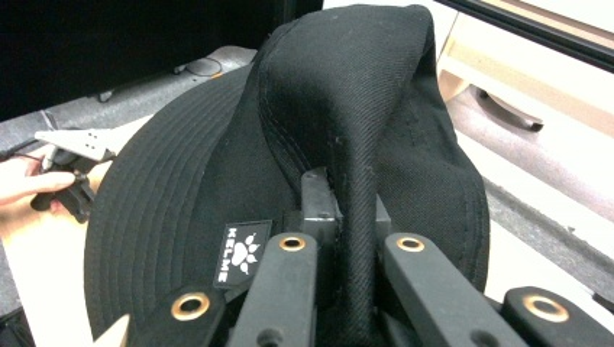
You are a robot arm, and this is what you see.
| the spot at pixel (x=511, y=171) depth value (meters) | 1.52 |
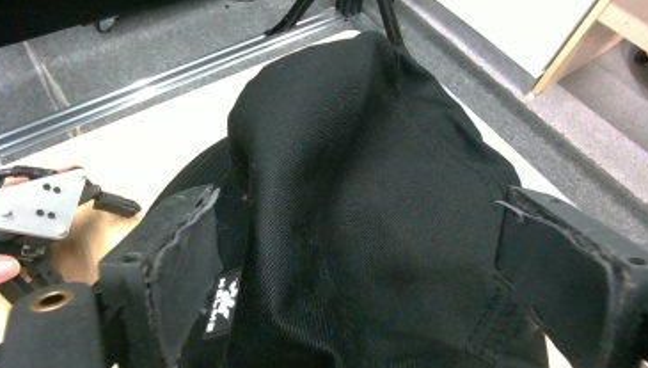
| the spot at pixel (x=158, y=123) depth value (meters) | 0.48 |
